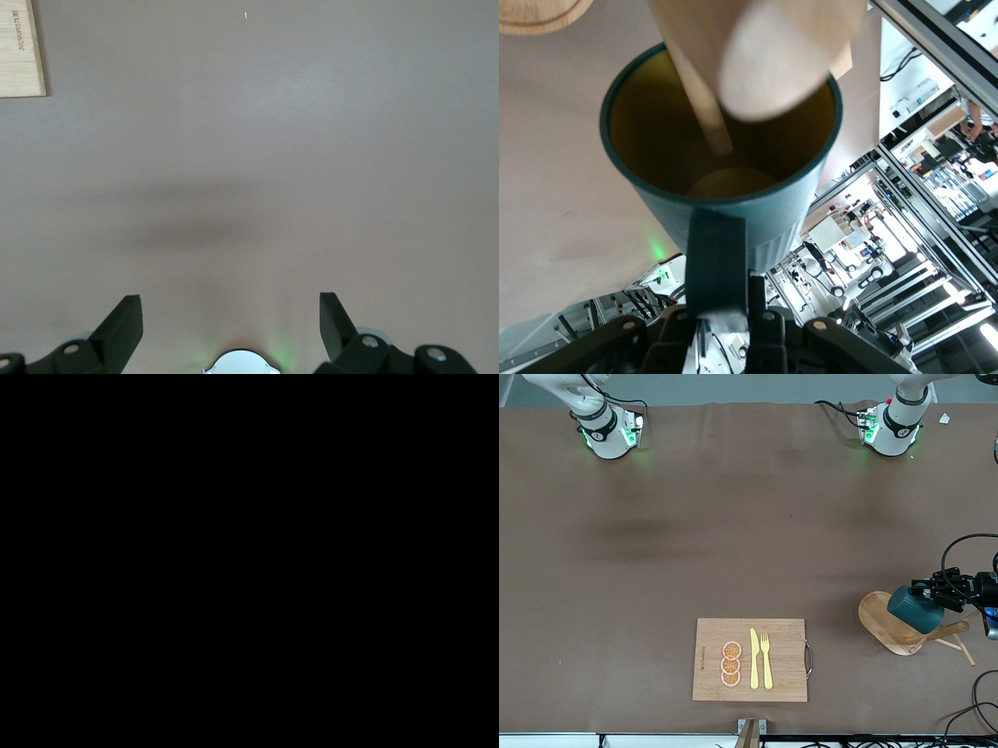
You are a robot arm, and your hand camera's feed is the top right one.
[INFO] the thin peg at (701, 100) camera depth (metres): 0.12
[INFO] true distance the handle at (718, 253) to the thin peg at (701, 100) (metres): 0.06
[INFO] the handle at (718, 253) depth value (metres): 0.10
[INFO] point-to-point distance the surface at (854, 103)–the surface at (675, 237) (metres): 0.92
